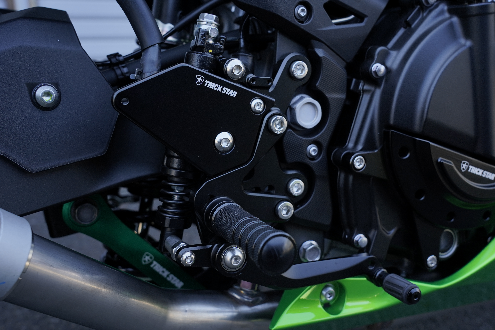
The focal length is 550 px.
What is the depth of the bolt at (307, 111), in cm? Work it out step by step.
Endpoints: (304, 94), (304, 128)
Physical size ≈ 2.6 cm
Size in the image = 128 - 94 = 34 px
Distance from the camera = focal length * physical size / size in the image = 550 * 2.6 / 34 = 42.1 cm
